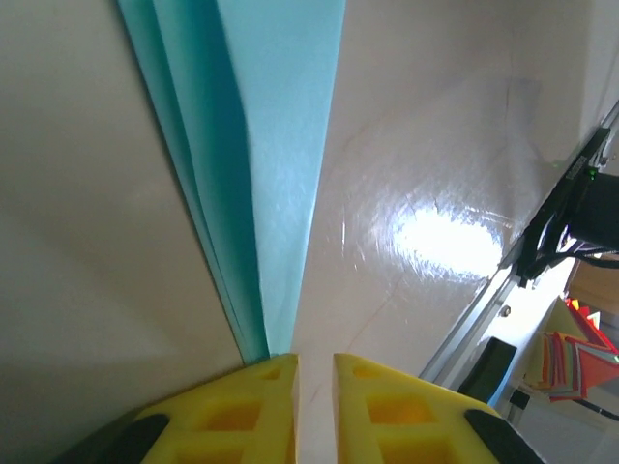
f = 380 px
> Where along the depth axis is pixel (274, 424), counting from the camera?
2.4 inches.
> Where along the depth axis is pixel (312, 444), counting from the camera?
5.1 inches.
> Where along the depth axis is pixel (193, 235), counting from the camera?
2.6 inches.
